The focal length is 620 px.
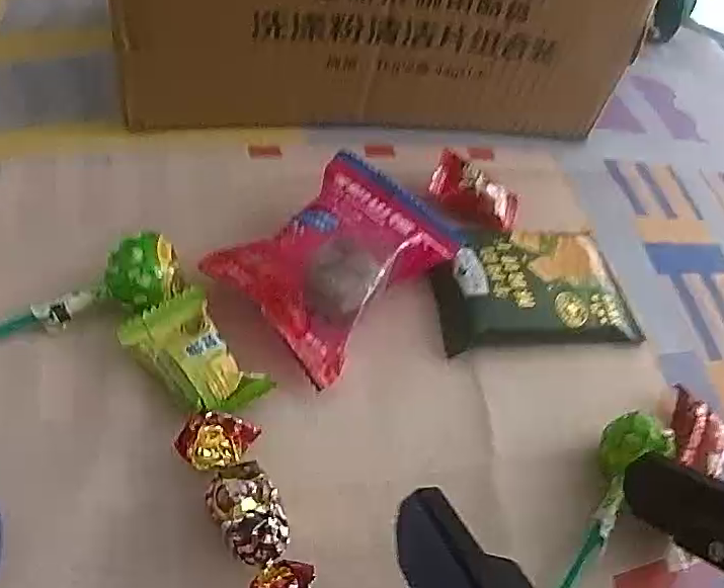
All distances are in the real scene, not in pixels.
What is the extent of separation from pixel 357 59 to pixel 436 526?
0.638 ft

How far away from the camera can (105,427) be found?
168 mm

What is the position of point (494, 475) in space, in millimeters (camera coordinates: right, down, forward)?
(44, 55, 188)

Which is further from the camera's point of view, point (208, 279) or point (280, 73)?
point (280, 73)

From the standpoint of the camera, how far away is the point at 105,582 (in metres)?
0.142

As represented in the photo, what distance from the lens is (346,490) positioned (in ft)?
0.572

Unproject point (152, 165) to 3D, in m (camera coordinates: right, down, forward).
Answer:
(-0.082, -0.053, 0.236)

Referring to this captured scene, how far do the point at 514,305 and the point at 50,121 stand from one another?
0.207 m

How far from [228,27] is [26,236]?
0.109 meters

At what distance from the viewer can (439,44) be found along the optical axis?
0.240m

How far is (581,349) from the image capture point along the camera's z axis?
0.226 m

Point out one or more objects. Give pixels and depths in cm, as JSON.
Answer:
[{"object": "green lollipop", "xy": [634, 441], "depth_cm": 18.3}, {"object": "foil-wrapped twist candy", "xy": [250, 507], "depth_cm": 14.7}, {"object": "green packet", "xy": [192, 351], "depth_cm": 17.4}, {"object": "pink packet", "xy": [329, 271], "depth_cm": 19.6}, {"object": "dark green cracker pack", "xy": [538, 296], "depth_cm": 22.1}]

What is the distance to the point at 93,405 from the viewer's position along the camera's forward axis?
0.561 ft

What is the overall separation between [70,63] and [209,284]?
0.523 ft

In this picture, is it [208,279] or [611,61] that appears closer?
[208,279]

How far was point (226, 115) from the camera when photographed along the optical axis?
0.817 feet

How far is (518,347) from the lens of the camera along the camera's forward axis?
21.9cm

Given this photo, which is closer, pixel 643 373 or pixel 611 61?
pixel 643 373
